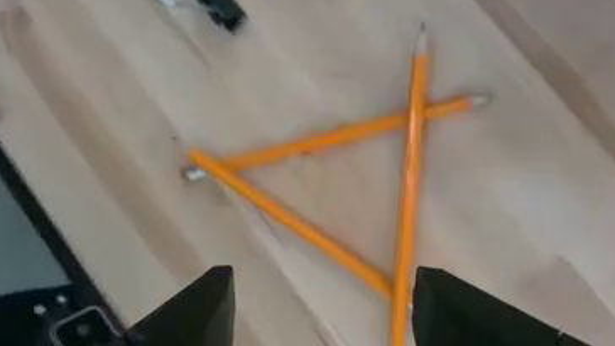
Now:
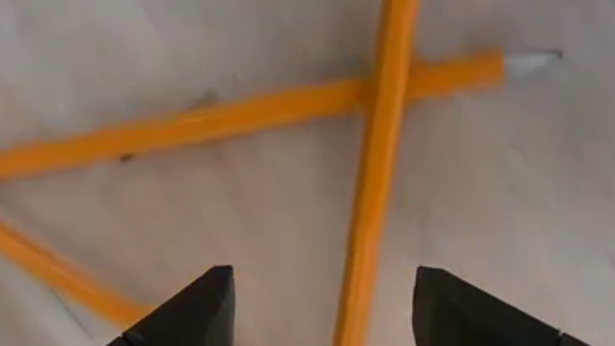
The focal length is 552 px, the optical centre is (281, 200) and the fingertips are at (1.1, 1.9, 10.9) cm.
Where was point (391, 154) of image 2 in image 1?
[418, 145]
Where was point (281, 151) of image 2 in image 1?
[373, 147]
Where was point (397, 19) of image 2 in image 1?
[415, 88]
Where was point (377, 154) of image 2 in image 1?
[411, 145]
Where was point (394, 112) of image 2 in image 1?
[418, 126]
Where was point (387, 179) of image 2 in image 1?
[417, 157]
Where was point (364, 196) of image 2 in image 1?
[406, 166]
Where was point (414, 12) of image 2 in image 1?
[423, 85]
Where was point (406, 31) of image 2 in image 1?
[420, 93]
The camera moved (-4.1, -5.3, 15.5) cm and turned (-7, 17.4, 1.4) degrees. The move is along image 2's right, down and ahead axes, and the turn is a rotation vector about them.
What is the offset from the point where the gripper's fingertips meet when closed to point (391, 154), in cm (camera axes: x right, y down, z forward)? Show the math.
Same point in image 1: (418, 145)
Lens distortion: small
Corrected for the turn = (418, 145) rotated by (7, -17.4, -1.4) degrees = (246, 76)
Disparity in x = 246 - 391 = -145 px
Pixels from centre = 246 - 281 = -35 px
Depth = (focal length × move right - pixels from centre × move ahead) / disparity = (552 × (-4.1) - (-35) × 15.5) / (-145) = (-2263.2 - (-542.5)) / (-145) = -1720.7 / (-145) = 11.9 cm
Right of the camera = (x - centre x) × depth / focal length = (391 - 281) × 11.9 / 552 = 2.4 cm
Down from the camera = (y - centre y) × depth / focal length = (154 - 200) × 11.9 / 552 = -1.0 cm
Offset = (right, down, depth) - fingertips = (2.4, -1.0, 11.9) - (1.1, 1.9, 10.9) = (1.3, -2.9, 1.0) cm
Between the fingers? no
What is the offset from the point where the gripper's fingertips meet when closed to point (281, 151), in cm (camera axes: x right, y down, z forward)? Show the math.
Same point in image 1: (373, 147)
Lens distortion: small
Corrected for the turn = (373, 147) rotated by (7, -17.4, -1.4) degrees = (202, 77)
Disparity in x = 202 - 281 = -79 px
Pixels from centre = 202 - 281 = -79 px
Depth = (focal length × move right - pixels from centre × move ahead) / disparity = (552 × (-4.1) - (-79) × 15.5) / (-79) = (-2263.2 - (-1224.5)) / (-79) = -1038.7 / (-79) = 13.1 cm
Right of the camera = (x - centre x) × depth / focal length = (281 - 281) × 13.1 / 552 = 0.0 cm
Down from the camera = (y - centre y) × depth / focal length = (151 - 200) × 13.1 / 552 = -1.2 cm
Offset = (right, down, depth) - fingertips = (0.0, -1.2, 13.1) - (1.1, 1.9, 10.9) = (-1.1, -3.1, 2.2) cm
Between the fingers? no
